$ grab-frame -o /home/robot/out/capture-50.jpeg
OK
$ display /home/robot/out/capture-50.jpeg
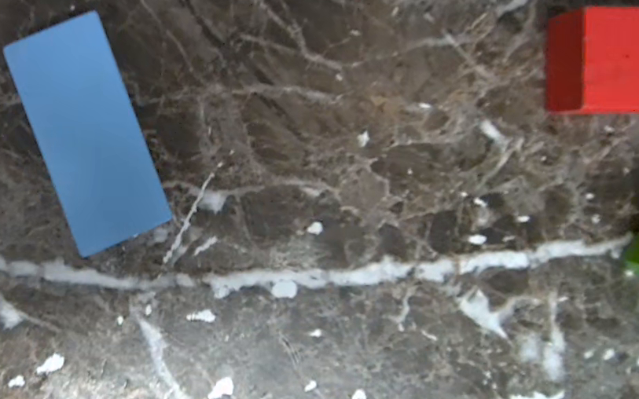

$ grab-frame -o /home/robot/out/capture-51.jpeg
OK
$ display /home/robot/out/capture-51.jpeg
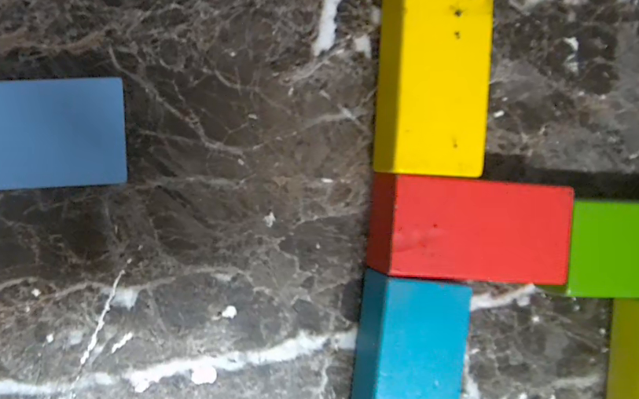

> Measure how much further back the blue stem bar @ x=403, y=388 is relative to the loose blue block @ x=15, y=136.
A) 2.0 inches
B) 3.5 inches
A)
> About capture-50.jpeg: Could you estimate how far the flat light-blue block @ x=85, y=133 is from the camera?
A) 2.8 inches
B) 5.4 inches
B)
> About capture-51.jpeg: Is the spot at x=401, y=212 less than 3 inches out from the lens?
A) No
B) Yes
A)
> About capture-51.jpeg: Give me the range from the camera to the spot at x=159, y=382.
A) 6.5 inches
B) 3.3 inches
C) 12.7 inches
A)
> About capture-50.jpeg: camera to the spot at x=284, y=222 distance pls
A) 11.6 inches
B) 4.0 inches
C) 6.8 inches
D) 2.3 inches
C)
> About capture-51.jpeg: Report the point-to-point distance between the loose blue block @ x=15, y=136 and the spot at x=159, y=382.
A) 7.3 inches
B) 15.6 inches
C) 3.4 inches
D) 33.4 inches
C)
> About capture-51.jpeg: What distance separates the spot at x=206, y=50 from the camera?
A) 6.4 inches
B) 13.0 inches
A)
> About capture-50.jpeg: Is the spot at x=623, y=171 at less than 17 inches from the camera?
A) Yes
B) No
A)
